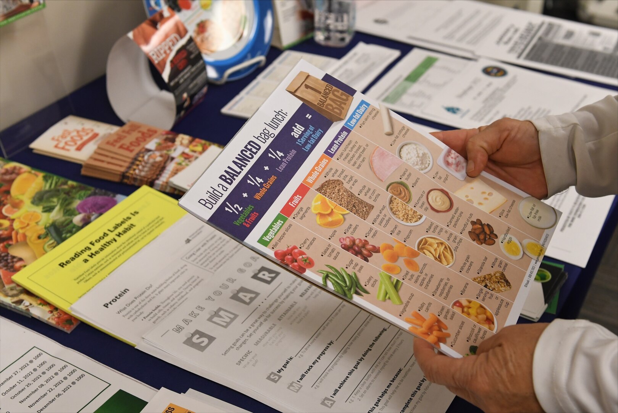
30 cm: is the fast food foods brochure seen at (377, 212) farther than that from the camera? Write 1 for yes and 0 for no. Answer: 1
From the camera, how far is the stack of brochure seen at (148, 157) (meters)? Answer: about 0.892 m
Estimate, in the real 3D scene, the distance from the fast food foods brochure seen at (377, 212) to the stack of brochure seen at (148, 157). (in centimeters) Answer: about 31.5 cm
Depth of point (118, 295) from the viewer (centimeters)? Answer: about 74.9 cm
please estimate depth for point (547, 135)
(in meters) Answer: about 0.777 m
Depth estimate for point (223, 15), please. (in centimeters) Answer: about 106.3 cm
